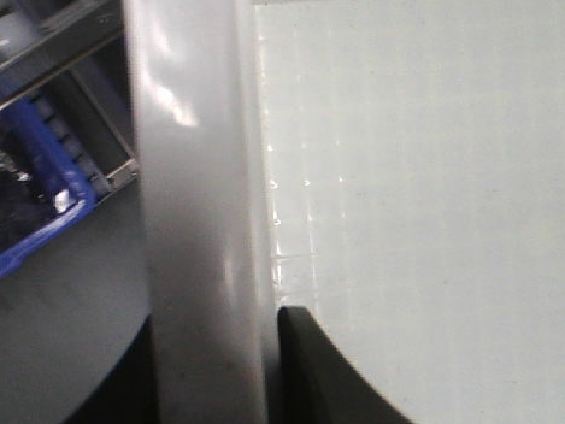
distance camera to the point at [105, 406]: 8 cm.
distance camera to the point at [45, 36]: 37 cm.
distance camera to the point at [558, 359]: 32 cm.
distance camera to the point at [188, 287]: 8 cm.
